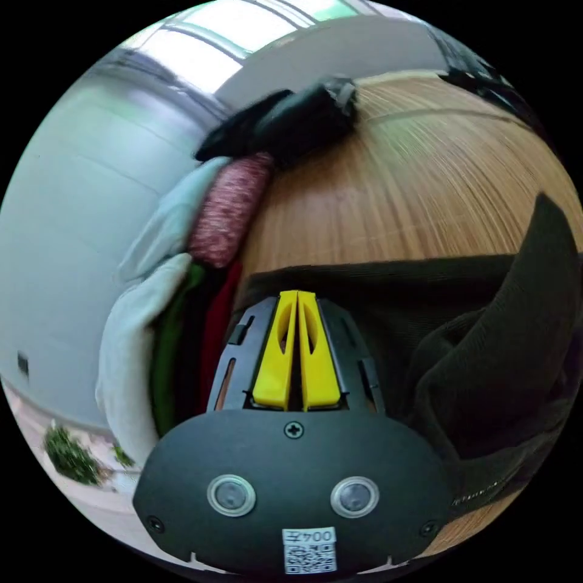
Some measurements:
From the lens, the spot at column 166, row 218 is about 10 in away.
From the lens, the spot at column 319, row 151 is about 13 in away.
From the lens, the spot at column 177, row 307 is about 9 in away.
From the lens, the spot at column 171, row 246 is about 10 in away.
